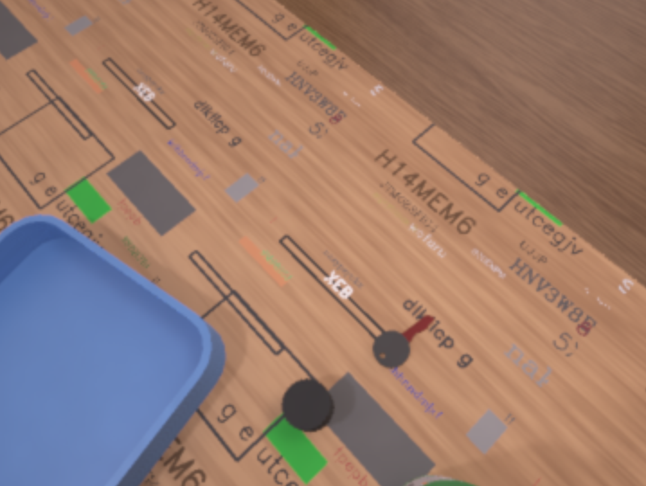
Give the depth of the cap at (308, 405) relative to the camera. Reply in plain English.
That's 0.291 m.
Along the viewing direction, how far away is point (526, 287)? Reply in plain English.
Depth: 0.332 m.
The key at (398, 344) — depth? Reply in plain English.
Looks like 0.322 m.
